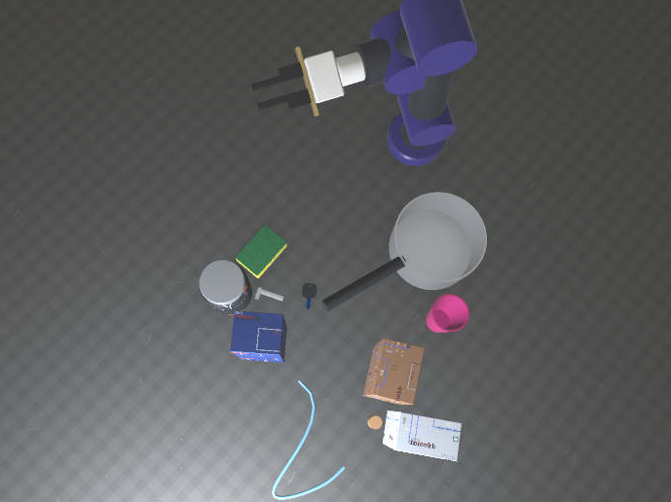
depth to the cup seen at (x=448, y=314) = 118 cm
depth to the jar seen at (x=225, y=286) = 106 cm
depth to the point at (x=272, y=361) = 114 cm
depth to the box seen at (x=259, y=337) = 97 cm
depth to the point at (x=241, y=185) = 123 cm
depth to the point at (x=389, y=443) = 104 cm
